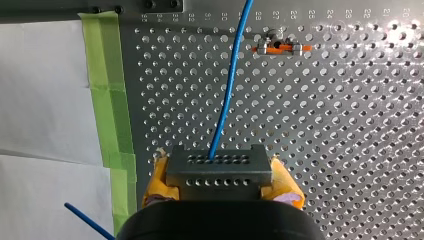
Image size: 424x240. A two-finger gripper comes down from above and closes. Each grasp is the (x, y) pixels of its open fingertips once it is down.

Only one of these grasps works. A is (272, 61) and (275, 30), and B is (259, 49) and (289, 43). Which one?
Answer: A

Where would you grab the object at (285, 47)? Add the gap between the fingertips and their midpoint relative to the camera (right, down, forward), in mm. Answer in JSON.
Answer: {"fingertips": [[275, 67], [280, 25]], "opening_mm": 32, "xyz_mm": [51, -64, 236]}

